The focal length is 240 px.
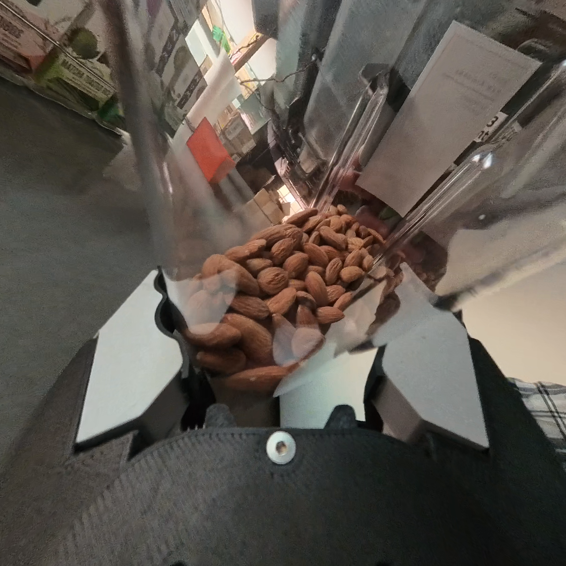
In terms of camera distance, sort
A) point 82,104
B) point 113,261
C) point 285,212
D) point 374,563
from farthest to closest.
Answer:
point 82,104
point 113,261
point 285,212
point 374,563

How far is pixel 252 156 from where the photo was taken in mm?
65

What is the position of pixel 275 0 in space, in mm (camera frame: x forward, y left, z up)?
(49, 1, 58)

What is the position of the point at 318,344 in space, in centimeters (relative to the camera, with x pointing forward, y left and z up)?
(8.3, -1.2, -2.2)

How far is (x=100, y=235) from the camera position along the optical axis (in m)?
0.206

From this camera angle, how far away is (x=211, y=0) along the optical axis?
0.210 metres

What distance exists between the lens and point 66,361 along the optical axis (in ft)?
0.406

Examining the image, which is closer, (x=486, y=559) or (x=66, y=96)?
(x=486, y=559)

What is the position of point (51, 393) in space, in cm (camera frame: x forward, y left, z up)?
(6.4, 6.2, -3.0)

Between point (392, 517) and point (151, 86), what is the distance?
0.085m

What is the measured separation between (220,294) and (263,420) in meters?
0.189

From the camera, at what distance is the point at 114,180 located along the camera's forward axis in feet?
0.947

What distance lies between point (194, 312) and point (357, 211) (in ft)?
0.219

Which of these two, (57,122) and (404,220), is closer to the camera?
(404,220)

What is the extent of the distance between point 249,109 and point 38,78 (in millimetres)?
351

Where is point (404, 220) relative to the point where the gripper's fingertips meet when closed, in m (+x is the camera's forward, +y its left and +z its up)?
(-0.090, -0.031, 0.001)

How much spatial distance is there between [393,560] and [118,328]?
0.092 meters

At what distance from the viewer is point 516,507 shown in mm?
44

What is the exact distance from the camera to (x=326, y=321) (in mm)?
83

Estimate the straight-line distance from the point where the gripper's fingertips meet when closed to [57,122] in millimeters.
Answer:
318

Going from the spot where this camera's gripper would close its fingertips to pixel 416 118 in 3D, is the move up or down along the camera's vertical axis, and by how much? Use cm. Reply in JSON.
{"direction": "up", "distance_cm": 1.9}

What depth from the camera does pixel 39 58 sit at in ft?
0.764

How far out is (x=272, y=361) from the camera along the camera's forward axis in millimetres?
88

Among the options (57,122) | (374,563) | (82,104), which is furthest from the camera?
(82,104)

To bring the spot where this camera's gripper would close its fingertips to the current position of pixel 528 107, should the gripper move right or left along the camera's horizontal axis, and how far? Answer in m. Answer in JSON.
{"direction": "right", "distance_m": 0.040}

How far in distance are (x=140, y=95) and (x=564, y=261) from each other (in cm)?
242.5

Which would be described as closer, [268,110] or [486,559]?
[486,559]
